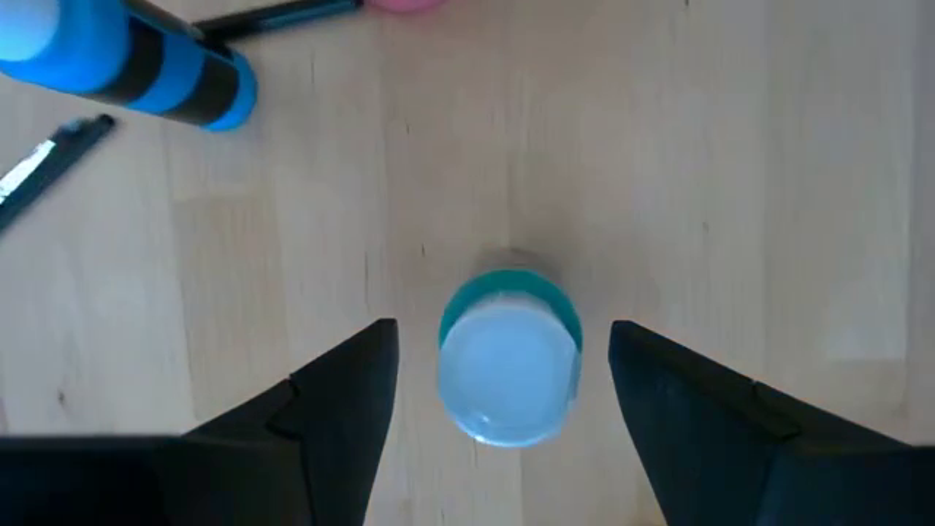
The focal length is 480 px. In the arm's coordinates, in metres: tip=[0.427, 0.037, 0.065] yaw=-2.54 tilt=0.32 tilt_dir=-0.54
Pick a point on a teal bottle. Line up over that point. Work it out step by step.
Teal bottle: pixel (509, 358)
Spot straight below the gripper: (510, 340)
Offset right in the image ≈ 0.000 m
Offset up in the image ≈ 0.002 m
Image right, in the arm's axes = (cos(yaw), sin(yaw)) = (cos(-2.54), sin(-2.54)) = (-0.824, -0.566)
Image up, in the arm's axes = (-sin(yaw), cos(yaw)) = (0.566, -0.824)
Move = offset right × image right + offset up × image up = 0.000 × (-0.824, -0.566) + 0.002 × (0.566, -0.824) = (0.001, -0.002) m
New position = tip + move = (0.427, 0.037) + (0.001, -0.002) = (0.428, 0.035) m
Length of the move = √(0.001² + (-0.002)²) = 0.002 m
Already lined up (within 0.02 m)? 0.002 < 0.02, so yes
